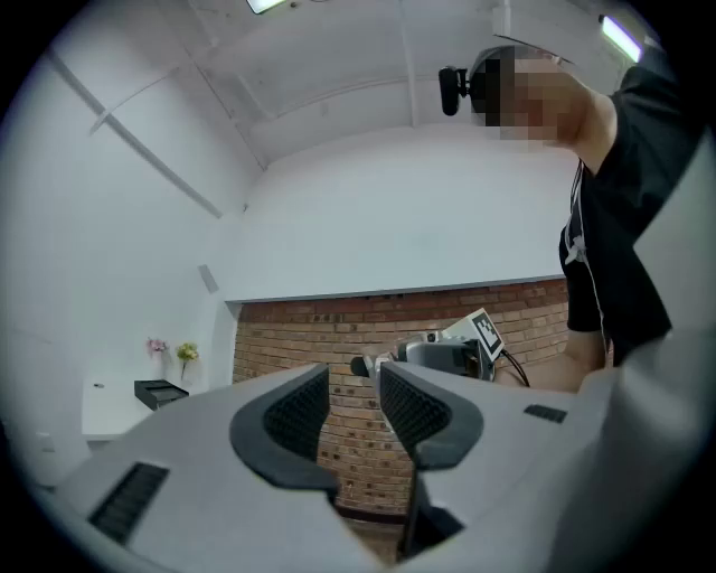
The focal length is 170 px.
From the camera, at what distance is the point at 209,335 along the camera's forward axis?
954 millimetres

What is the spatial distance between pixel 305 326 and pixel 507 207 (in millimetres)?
1482

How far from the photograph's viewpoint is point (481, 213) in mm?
827

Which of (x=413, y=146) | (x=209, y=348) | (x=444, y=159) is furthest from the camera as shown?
(x=413, y=146)

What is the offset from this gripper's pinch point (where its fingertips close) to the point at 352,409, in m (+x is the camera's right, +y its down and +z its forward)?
(-0.031, 0.607, 0.675)

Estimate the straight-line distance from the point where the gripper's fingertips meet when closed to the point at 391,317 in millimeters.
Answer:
824

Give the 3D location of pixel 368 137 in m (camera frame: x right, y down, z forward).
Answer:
(0.112, -1.472, 1.350)

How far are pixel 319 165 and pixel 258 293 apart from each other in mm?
1238

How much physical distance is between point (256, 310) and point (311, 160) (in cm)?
146.8

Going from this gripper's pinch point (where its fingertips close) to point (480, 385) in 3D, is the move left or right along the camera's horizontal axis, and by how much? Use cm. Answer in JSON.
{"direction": "right", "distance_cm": 5.5}

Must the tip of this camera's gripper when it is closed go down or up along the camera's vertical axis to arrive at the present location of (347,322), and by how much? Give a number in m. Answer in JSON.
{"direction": "down", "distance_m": 0.161}

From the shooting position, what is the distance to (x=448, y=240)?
826 mm

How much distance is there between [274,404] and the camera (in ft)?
0.20

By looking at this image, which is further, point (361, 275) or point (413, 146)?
point (413, 146)

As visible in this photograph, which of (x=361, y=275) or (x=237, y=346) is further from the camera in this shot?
(x=237, y=346)

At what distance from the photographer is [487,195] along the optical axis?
85.5 cm

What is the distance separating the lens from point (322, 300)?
1.04 metres

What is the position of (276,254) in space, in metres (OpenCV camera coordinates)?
(-0.545, -0.212, 1.073)

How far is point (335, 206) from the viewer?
3.577 ft

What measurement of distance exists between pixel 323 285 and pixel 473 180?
4.000 feet

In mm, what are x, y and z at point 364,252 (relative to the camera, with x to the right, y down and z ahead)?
(38, -184, 918)

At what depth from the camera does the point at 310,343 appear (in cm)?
97.1

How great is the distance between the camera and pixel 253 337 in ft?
3.56

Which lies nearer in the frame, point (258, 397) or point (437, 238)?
point (258, 397)

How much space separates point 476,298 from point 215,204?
1.98 metres

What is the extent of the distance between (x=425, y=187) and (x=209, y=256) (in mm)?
1576

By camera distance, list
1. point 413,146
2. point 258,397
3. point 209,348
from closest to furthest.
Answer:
point 258,397 < point 209,348 < point 413,146
